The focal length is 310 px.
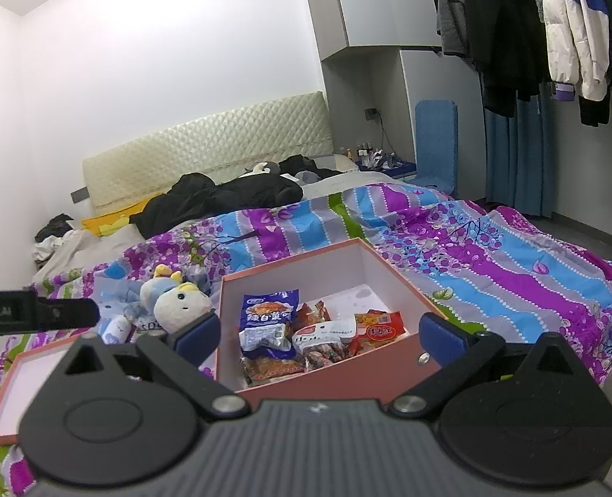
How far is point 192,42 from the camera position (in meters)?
1.721

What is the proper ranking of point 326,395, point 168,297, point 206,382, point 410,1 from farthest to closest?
point 410,1, point 168,297, point 326,395, point 206,382

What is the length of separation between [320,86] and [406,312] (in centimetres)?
205.2

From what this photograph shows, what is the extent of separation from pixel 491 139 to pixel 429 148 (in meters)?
0.759

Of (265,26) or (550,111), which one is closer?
(550,111)

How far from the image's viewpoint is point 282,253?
0.900 metres

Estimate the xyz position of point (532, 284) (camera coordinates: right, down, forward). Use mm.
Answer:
(475, 79, 521)

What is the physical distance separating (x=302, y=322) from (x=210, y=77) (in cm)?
195.4

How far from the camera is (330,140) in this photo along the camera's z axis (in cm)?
214.4

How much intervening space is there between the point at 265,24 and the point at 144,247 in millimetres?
1894

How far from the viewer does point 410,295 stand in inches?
18.09

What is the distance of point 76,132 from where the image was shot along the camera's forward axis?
1.693 m

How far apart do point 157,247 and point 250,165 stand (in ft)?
4.395

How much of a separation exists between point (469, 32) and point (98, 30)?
95.65 inches

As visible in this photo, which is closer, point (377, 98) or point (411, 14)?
point (411, 14)

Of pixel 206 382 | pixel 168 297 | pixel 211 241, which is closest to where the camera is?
pixel 206 382

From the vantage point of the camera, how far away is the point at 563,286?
0.483 m

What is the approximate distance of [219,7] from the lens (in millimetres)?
1665

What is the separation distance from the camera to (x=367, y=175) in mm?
1340

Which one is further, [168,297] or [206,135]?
[206,135]

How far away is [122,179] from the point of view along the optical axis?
1849 millimetres

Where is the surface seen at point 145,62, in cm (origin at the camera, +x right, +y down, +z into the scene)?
(-116.2, -130.5, 168.0)

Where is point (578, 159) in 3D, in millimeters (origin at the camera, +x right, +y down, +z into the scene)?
(1856, -602, 1423)
